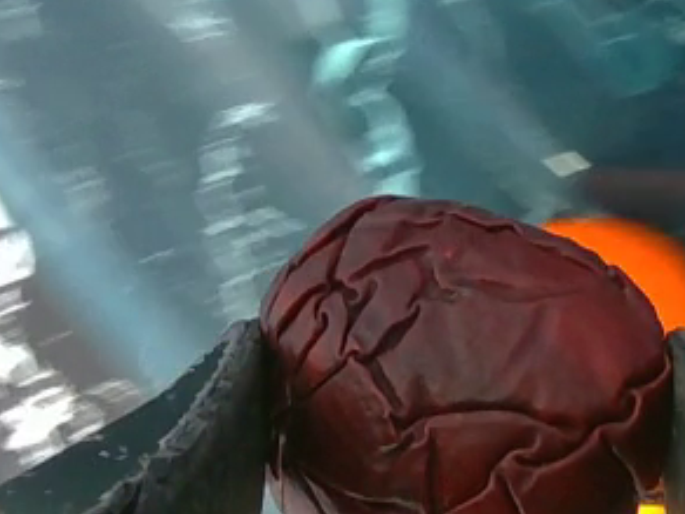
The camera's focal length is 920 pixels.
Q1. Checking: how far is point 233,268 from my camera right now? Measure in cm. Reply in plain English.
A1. The camera is separated from point 233,268 by 32.4 cm.

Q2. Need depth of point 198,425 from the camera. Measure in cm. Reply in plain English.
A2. Along the camera's viewing axis, point 198,425 is 10.6 cm out.

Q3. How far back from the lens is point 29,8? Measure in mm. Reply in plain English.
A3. The z-distance from the camera to point 29,8 is 344 mm.

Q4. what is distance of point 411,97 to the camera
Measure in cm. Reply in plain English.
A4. Along the camera's viewing axis, point 411,97 is 26.6 cm out.

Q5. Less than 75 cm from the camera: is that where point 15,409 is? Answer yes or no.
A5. Yes

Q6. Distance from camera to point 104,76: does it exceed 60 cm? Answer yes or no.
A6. No

